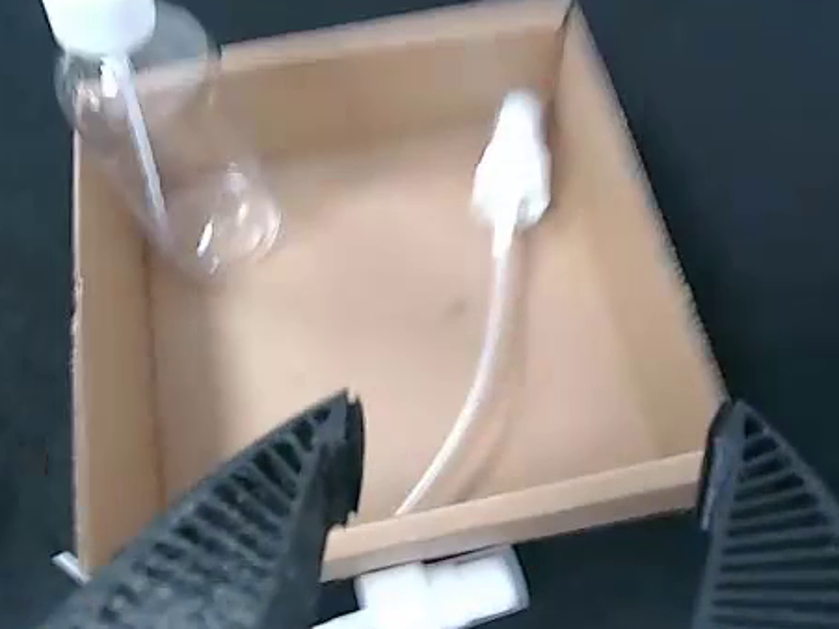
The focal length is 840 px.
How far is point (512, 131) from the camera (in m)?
0.280
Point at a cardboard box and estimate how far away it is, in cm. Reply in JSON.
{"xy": [367, 120], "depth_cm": 28.4}
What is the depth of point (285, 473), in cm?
11.0
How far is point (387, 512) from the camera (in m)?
0.242
